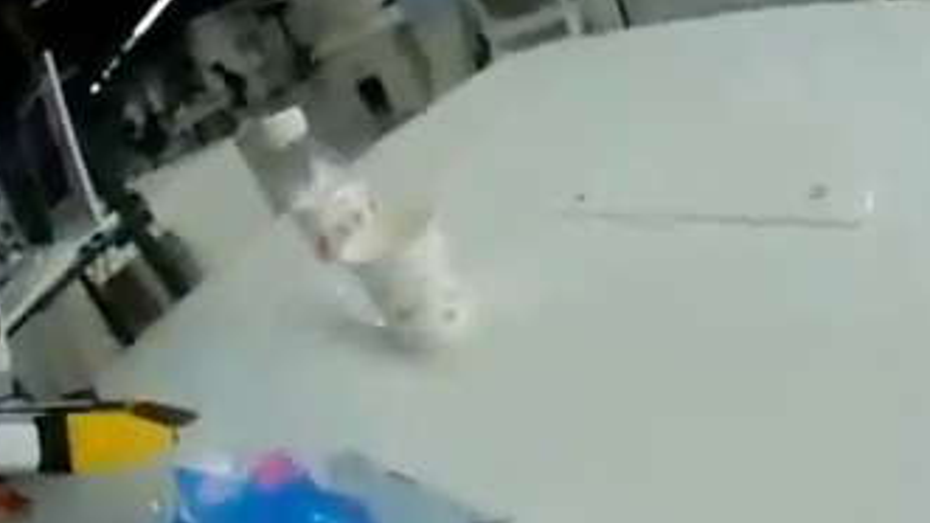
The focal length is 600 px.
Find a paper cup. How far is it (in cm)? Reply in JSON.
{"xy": [400, 262], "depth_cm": 36.3}
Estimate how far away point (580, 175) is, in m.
0.525
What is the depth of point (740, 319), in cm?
29.4
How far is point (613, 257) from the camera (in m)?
0.396
